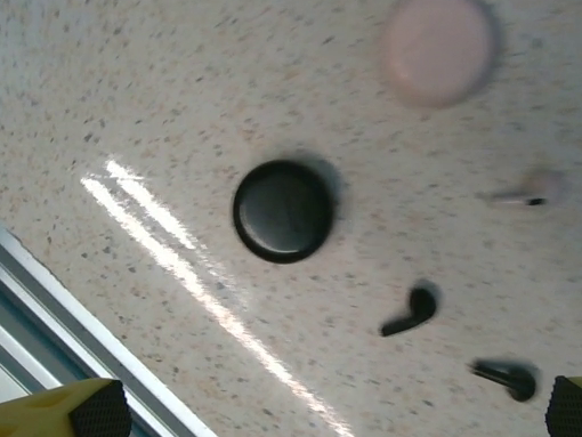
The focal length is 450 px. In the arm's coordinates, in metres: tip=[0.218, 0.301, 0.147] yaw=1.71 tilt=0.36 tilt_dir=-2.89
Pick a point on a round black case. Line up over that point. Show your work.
Round black case: pixel (284, 209)
Where the gripper would land: (346, 275)
Gap right in the image ~ -0.029 m
Gap up in the image ~ 0.034 m
Image right, in the arm's axes = (cos(yaw), sin(yaw)) = (cos(1.71), sin(1.71)) = (-0.139, 0.990)
Image up, in the arm's axes = (-sin(yaw), cos(yaw)) = (-0.990, -0.139)
Move = gap right * image right + gap up * image up = -0.029 * (-0.139, 0.990) + 0.034 * (-0.990, -0.139) = (-0.030, -0.033) m
New position = tip + move = (0.218, 0.301) + (-0.030, -0.033) = (0.188, 0.268) m
Length of the move = sqrt((-0.030)**2 + (-0.033)**2) = 0.045 m
Lined up to begin with (within 0.02 m)? 0.045 >= 0.02, so no
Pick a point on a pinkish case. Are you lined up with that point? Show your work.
Pinkish case: pixel (437, 45)
Where the gripper would land: (346, 275)
Gap right in the image ~ 0.040 m
Gap up in the image ~ 0.104 m
Image right, in the arm's axes = (cos(yaw), sin(yaw)) = (cos(1.71), sin(1.71)) = (-0.139, 0.990)
Image up, in the arm's axes = (-sin(yaw), cos(yaw)) = (-0.990, -0.139)
Move = gap right * image right + gap up * image up = 0.040 * (-0.139, 0.990) + 0.104 * (-0.990, -0.139) = (-0.109, 0.025) m
New position = tip + move = (0.218, 0.301) + (-0.109, 0.025) = (0.109, 0.326) m
Length of the move = sqrt((-0.109)**2 + 0.025**2) = 0.112 m
Lined up (within 0.02 m)? 0.112 >= 0.02, so no
